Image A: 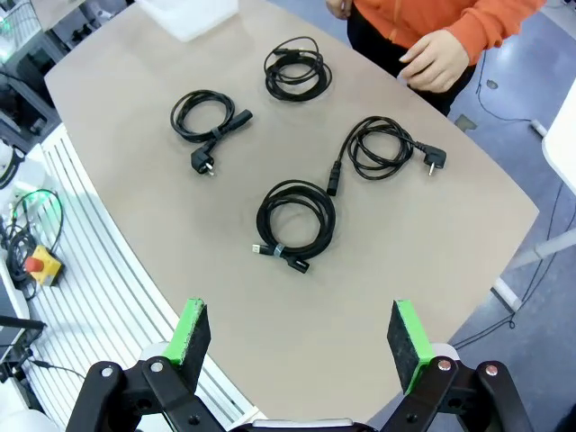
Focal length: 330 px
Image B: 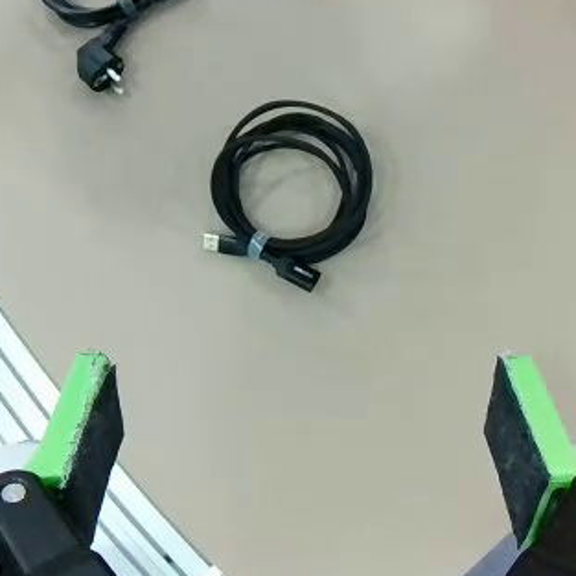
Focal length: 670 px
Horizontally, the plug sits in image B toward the left.
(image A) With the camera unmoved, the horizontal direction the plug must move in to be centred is right.
